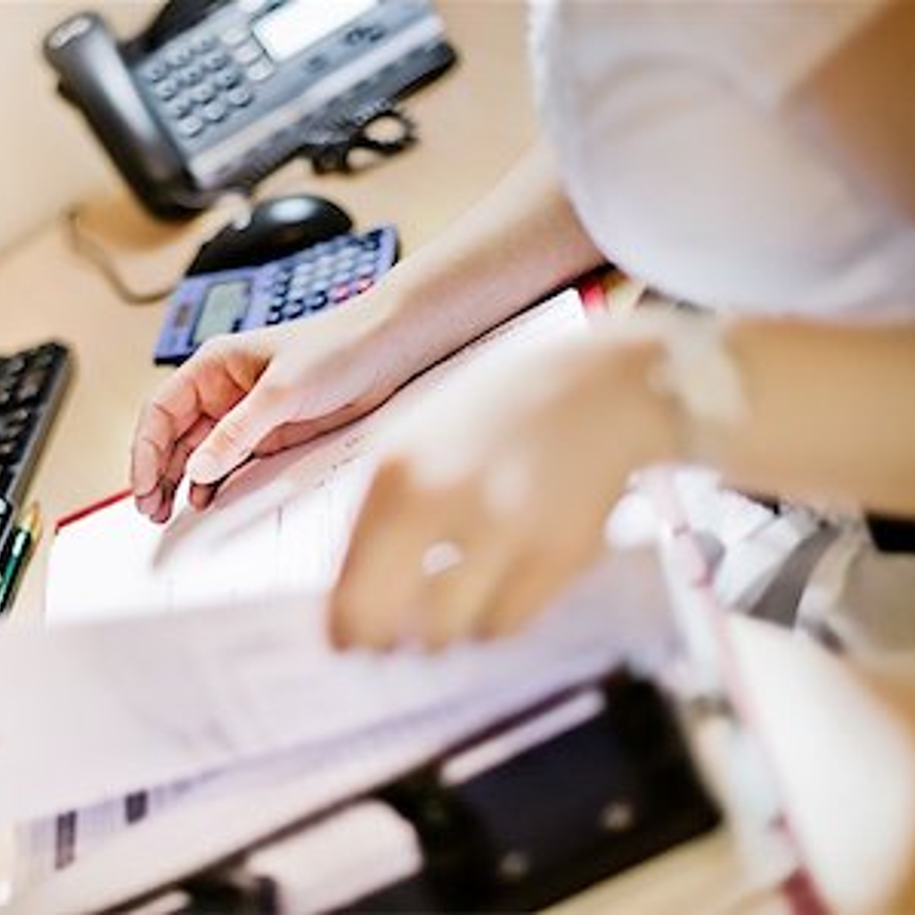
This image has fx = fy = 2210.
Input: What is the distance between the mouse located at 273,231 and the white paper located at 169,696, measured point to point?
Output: 0.55m
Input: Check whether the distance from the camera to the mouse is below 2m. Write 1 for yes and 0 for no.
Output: 1
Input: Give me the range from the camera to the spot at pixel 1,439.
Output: Roughly 1.30m from the viewpoint.
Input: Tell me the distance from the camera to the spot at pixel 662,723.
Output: It's 0.84m away.
